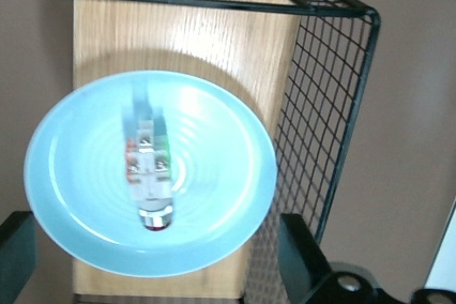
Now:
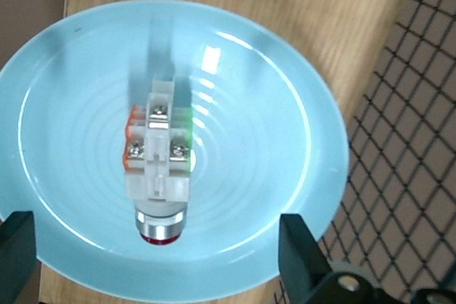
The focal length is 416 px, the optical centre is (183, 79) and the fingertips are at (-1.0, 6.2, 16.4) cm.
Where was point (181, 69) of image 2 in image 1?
[156, 110]
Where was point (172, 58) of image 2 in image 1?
[150, 104]
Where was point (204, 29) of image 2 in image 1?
[168, 84]
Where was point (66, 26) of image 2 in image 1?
[78, 94]
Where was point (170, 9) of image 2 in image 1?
[144, 75]
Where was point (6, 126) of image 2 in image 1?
[42, 165]
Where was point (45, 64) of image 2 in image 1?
[65, 120]
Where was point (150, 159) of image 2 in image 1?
[143, 172]
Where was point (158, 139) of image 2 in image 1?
[147, 159]
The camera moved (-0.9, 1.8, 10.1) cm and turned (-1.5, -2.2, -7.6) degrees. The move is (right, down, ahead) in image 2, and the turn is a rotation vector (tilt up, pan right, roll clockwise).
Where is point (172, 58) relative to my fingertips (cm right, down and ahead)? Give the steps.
In image 1: (150, 104)
Lens distortion: small
Corrected for the turn = (150, 104) rotated by (1.5, 2.2, 7.6) degrees = (164, 90)
Parallax in y = 90 - 58 = 32 px
Pixels from centre = 90 - 79 = 11 px
Depth = (focal length · move down - pixels from centre · move ahead) / parallax = (416 · 1.8 - 11 · 10.1) / 32 = (748.8 - 111.1) / 32 = 637.7 / 32 = 19.9 cm
Right of the camera = (x - centre x) · depth / focal length = (172 - 183) · 19.9 / 416 = -0.5 cm
Down from the camera = (y - centre y) · depth / focal length = (58 - 79) · 19.9 / 416 = -1.0 cm
From the fingertips = (right, down, depth) - fingertips = (-0.5, -1.0, 19.9) - (-1.0, 6.2, 16.4) = (0.5, -7.2, 3.5) cm
Between the fingers? no
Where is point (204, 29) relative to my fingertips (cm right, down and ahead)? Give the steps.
In image 1: (168, 84)
Lens distortion: small
Corrected for the turn = (168, 84) rotated by (1.5, 2.2, 7.6) degrees = (184, 72)
Parallax in y = 72 - 29 = 43 px
Pixels from centre = 72 - 79 = -7 px
Depth = (focal length · move down - pixels from centre · move ahead) / parallax = (416 · 1.8 - (-7) · 10.1) / 43 = (748.8 - (-70.7)) / 43 = 819.5 / 43 = 19.1 cm
Right of the camera = (x - centre x) · depth / focal length = (204 - 183) · 19.1 / 416 = 1.0 cm
Down from the camera = (y - centre y) · depth / focal length = (29 - 79) · 19.1 / 416 = -2.3 cm
From the fingertips = (right, down, depth) - fingertips = (1.0, -2.3, 19.1) - (-1.0, 6.2, 16.4) = (2.0, -8.5, 2.7) cm
Between the fingers? no
